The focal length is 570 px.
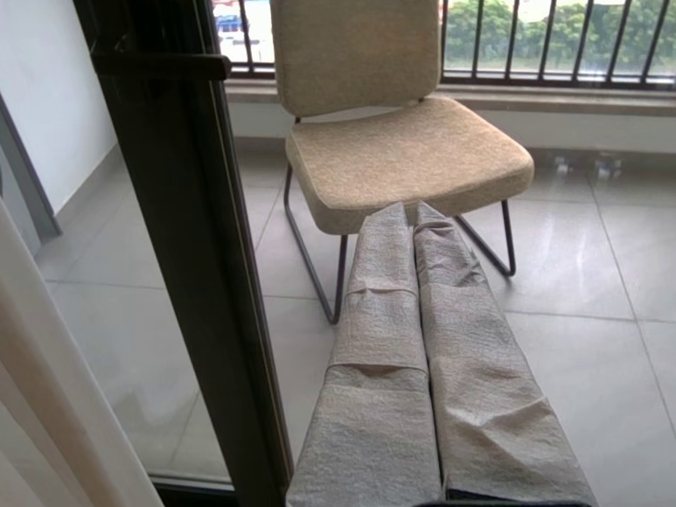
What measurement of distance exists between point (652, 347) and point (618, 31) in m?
1.163

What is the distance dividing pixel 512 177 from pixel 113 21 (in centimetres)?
119.9

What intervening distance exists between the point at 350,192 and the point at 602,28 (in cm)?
126.7

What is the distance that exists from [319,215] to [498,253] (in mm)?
724

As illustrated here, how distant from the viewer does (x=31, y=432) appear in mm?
576

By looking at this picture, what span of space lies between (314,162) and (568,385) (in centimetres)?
90.3

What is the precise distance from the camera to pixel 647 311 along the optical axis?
162.6cm

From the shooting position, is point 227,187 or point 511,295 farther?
point 511,295

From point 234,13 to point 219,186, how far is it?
1813 mm

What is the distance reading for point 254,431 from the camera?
0.877m

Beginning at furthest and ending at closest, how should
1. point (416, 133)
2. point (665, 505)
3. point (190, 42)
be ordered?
point (416, 133) > point (665, 505) > point (190, 42)

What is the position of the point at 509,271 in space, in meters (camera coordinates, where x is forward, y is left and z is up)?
(1.764, -0.535, -0.059)

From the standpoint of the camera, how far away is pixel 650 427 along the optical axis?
4.479 feet

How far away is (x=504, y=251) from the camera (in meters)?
1.866

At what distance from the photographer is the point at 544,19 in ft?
6.691

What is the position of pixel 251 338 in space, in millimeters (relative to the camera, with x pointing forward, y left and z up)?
(764, 114, -114)

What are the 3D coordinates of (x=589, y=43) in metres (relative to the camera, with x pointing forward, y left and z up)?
(2.065, -0.924, 0.770)

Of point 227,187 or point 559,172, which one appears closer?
point 227,187

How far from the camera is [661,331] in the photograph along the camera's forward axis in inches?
61.81

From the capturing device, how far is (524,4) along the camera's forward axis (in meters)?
2.027

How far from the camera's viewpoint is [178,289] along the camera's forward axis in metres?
0.703

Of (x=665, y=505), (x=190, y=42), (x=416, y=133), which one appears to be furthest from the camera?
(x=416, y=133)

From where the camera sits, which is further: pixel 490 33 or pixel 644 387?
pixel 490 33
